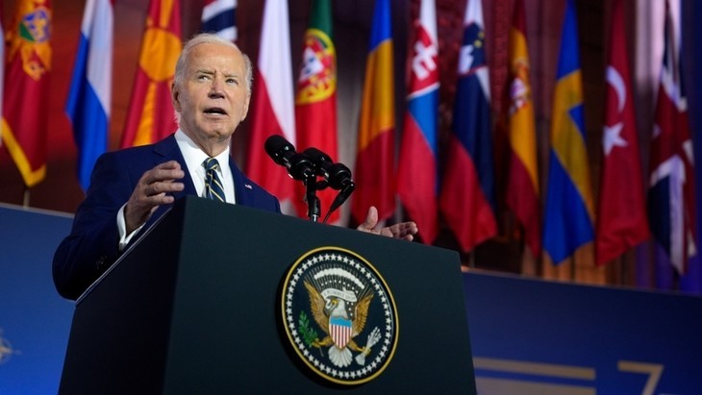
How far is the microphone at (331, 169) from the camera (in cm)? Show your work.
Edge pixels: (302, 153), (355, 185)
Actual span across the line of sight ≈ 13.3 cm
Span in the image = √((355 − 302)² + (185 − 153)²) = 62 px
Focal length ≈ 880 px
Depth = focal length × actual span ÷ span in the image = 880 × 13.3 ÷ 62 = 188.8 cm
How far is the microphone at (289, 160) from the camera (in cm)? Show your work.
Edge pixels: (268, 137), (309, 176)
Actual span across the line of sight ≈ 12.5 cm
Span in the image = √((309 − 268)² + (176 − 137)²) = 57 px
Depth = focal length × actual span ÷ span in the image = 880 × 12.5 ÷ 57 = 193.0 cm
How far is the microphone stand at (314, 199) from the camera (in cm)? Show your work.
Edge pixels: (314, 175), (314, 221)
Actual span across the line of sight ≈ 9.8 cm
Span in the image = 221 − 175 = 46 px
Depth = focal length × actual span ÷ span in the image = 880 × 9.8 ÷ 46 = 187.5 cm
